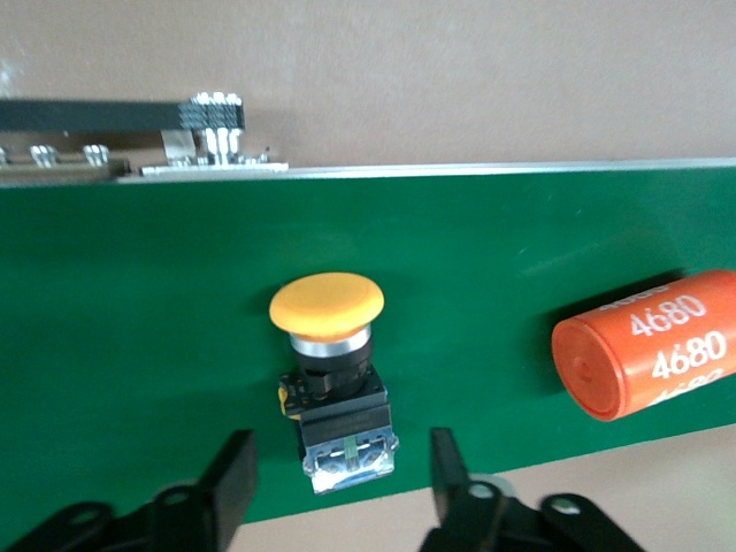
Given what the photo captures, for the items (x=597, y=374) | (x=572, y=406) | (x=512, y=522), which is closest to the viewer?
(x=512, y=522)

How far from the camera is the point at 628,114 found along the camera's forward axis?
0.257 m

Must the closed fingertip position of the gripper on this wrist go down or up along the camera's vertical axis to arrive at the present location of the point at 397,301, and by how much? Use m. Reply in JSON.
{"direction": "up", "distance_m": 0.054}

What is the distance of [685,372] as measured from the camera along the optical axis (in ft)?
0.573

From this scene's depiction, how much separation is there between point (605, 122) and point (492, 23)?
90 mm

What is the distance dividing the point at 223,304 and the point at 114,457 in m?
0.076

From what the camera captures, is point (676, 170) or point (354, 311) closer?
point (354, 311)

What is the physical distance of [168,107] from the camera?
16.6 cm

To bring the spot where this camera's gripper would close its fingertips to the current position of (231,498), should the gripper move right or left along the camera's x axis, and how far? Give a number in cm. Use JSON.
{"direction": "left", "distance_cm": 3.0}

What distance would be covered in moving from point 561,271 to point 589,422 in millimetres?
88

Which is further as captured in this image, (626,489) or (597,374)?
(626,489)

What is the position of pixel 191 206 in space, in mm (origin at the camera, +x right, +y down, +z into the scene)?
(-61, -25, 150)

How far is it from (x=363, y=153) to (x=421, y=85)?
0.146 ft

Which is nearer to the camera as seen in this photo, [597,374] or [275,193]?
[275,193]

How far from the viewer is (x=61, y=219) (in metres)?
0.143

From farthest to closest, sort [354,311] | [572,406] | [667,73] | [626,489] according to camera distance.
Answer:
[626,489], [667,73], [572,406], [354,311]

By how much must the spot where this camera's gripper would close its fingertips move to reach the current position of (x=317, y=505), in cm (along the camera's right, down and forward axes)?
(-1.4, 3.8, 3.3)

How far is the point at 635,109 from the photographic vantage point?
25.7 cm

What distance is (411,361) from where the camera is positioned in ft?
0.616

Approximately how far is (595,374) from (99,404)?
0.632 feet

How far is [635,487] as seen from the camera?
1.178 feet

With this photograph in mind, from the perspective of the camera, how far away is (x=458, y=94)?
230mm

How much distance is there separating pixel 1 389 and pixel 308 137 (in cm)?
16.0

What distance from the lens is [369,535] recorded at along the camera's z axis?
319 millimetres

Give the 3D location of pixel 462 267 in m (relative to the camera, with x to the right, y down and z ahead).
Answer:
(0.037, -0.005, 0.180)

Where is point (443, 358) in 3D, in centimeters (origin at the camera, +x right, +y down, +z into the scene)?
(3.1, 3.3, 19.1)

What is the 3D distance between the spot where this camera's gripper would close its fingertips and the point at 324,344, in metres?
0.042
